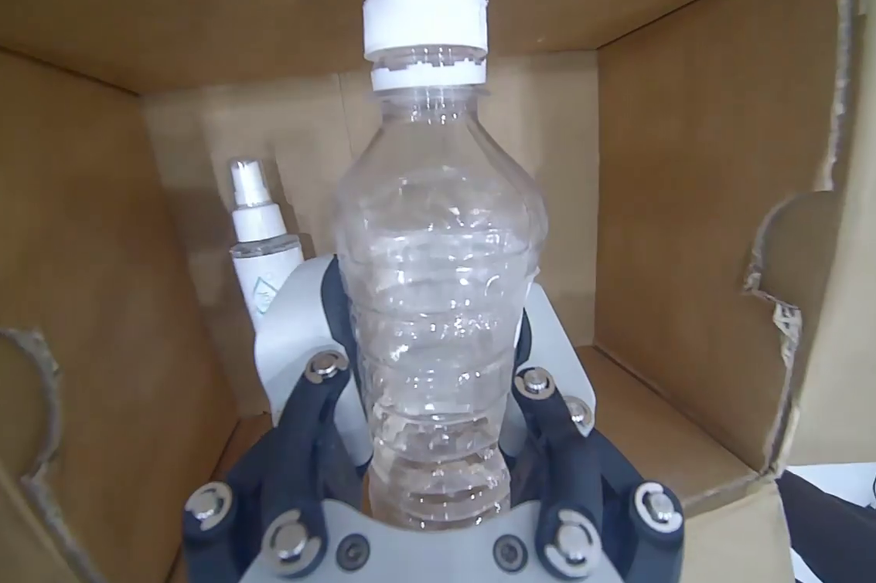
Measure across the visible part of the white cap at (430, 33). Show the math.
Physical size ≈ 2.9 cm
Edge pixels: (364, 38), (487, 30)
Size in pixels = √((487 - 364)² + (38 - 30)²) = 123 px
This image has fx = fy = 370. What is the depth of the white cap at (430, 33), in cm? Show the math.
Depth = focal length · physical size / size in pixels = 370 · 2.9 / 123 = 8.7 cm
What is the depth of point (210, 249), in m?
0.242
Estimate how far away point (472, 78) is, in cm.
8.8
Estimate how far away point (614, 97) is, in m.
0.255
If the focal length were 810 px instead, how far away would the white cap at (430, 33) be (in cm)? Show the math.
Depth = focal length · physical size / size in pixels = 810 · 2.9 / 123 = 19.1 cm
